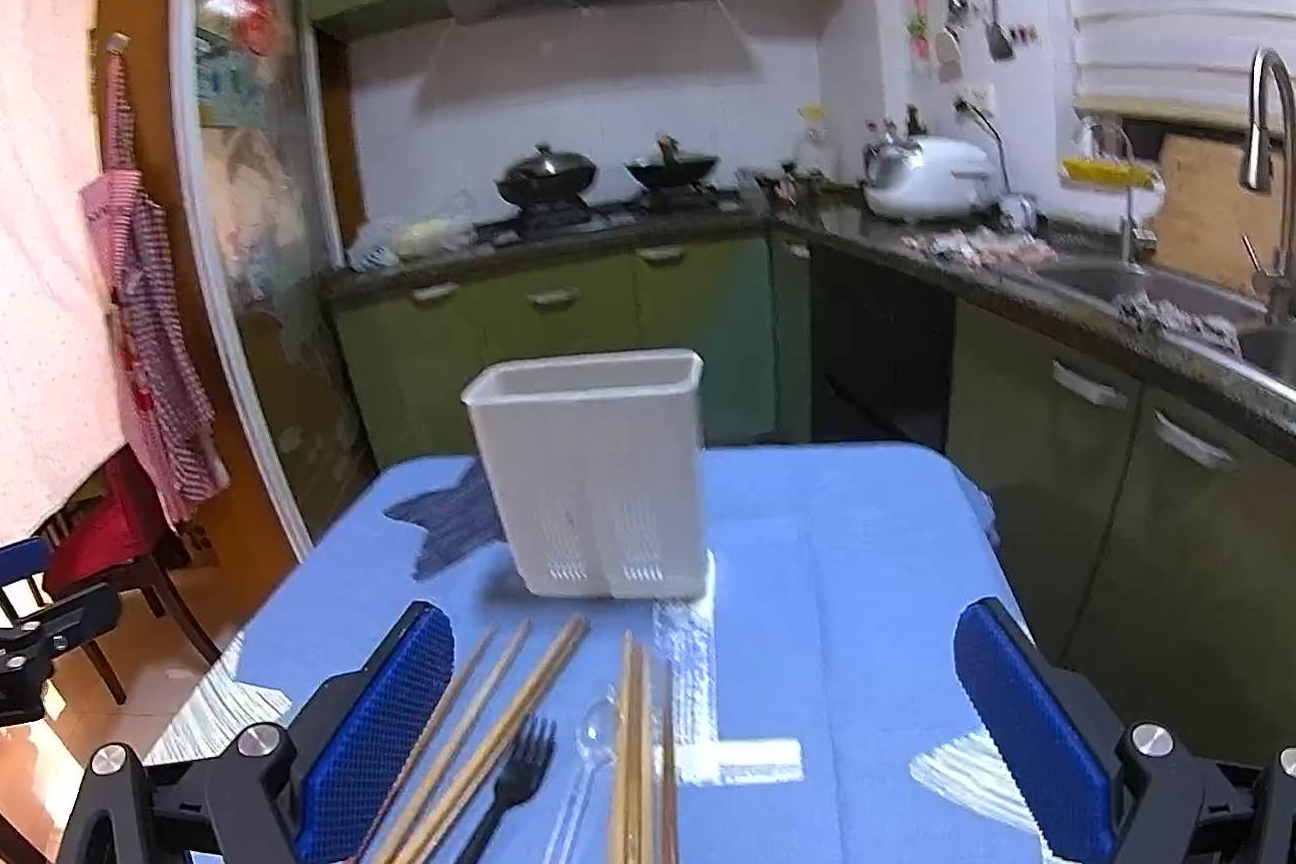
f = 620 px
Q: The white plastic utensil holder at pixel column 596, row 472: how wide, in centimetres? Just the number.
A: 13.8
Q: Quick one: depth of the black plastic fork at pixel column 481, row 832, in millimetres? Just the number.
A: 257
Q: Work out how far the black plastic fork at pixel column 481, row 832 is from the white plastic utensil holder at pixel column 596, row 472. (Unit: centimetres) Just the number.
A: 22.1
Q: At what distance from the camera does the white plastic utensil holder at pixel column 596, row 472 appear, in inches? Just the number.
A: 14.6
